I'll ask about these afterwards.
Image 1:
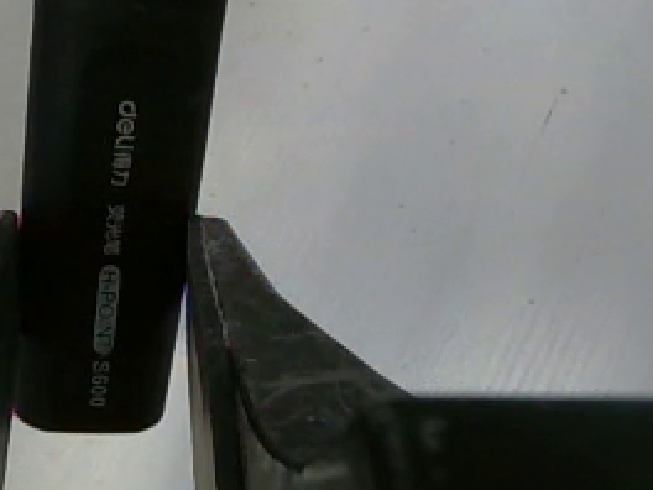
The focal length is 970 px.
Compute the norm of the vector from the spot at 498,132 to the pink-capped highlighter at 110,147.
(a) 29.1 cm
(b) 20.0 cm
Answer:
(a)
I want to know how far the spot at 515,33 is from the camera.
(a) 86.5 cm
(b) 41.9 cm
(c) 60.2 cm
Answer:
(b)
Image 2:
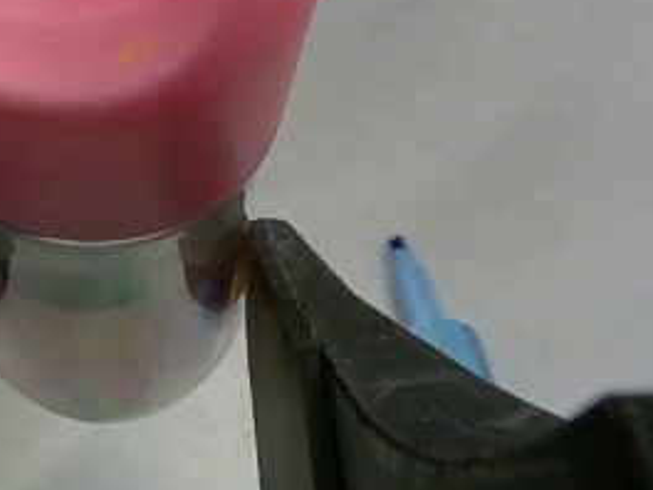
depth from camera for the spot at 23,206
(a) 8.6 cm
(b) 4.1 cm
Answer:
(a)
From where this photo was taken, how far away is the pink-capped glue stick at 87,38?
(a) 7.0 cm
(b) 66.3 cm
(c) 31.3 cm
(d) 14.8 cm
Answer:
(a)
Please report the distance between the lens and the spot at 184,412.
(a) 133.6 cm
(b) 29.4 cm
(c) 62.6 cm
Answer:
(b)
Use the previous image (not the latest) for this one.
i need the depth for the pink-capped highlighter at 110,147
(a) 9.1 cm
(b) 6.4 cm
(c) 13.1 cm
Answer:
(c)
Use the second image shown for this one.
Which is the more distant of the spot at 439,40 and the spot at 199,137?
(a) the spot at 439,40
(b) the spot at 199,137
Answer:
(a)
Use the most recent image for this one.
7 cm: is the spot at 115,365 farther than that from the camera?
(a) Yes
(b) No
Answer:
(a)
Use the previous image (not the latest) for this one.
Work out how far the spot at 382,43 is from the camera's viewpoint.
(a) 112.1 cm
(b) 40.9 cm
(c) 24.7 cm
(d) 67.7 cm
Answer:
(b)
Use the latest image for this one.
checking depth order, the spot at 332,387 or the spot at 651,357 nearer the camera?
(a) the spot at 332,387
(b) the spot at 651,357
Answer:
(a)
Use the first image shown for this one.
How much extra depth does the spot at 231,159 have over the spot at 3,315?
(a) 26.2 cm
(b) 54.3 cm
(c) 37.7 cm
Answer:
(a)
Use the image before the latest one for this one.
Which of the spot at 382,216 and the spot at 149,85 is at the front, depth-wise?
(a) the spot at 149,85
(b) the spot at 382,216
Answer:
(a)
